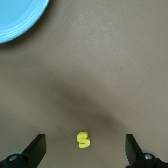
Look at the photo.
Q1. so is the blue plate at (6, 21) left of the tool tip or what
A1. Yes.

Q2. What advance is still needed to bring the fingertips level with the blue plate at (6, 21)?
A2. 31 mm from the fingertips.

